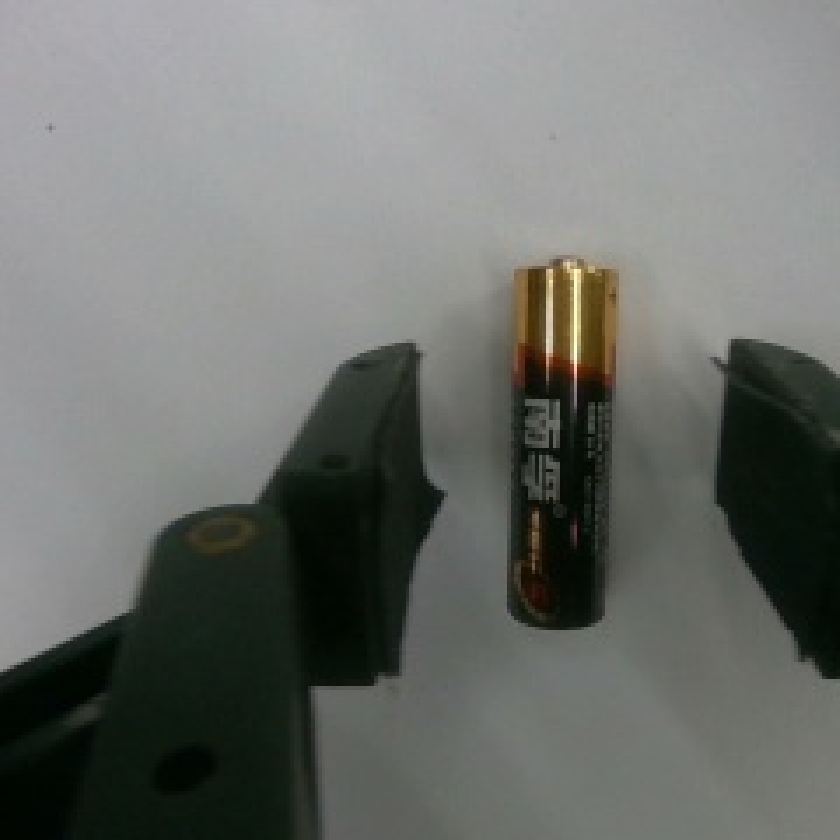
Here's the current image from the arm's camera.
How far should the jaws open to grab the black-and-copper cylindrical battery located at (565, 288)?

1.3 centimeters.

